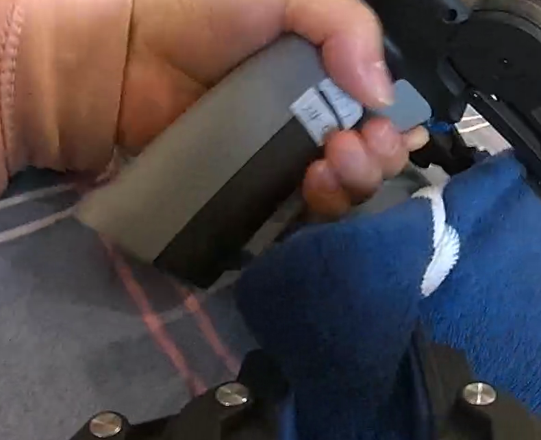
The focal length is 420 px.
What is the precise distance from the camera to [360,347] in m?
0.090

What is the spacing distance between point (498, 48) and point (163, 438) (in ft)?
0.451

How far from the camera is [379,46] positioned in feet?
0.374

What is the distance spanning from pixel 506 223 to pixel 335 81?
0.081m

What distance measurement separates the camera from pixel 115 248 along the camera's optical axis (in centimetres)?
12.8

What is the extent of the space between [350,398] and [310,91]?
0.083m

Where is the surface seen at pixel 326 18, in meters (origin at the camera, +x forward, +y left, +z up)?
(0.110, -0.014, 0.058)

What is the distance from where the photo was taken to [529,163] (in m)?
0.160

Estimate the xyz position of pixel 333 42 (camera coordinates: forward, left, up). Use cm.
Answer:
(11.2, -1.7, 5.0)

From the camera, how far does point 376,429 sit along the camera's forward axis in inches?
3.45

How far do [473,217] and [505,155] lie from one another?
5.8 centimetres

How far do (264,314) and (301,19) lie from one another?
8.2 centimetres

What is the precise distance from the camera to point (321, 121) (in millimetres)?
120

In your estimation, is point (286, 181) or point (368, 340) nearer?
point (368, 340)

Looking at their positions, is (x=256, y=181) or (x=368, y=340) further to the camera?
(x=256, y=181)

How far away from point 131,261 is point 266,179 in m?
0.051

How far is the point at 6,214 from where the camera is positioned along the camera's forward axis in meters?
0.120

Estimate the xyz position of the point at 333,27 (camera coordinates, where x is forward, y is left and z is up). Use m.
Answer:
(0.111, -0.016, 0.055)

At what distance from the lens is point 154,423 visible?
0.250 ft

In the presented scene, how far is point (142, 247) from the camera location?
0.342 feet
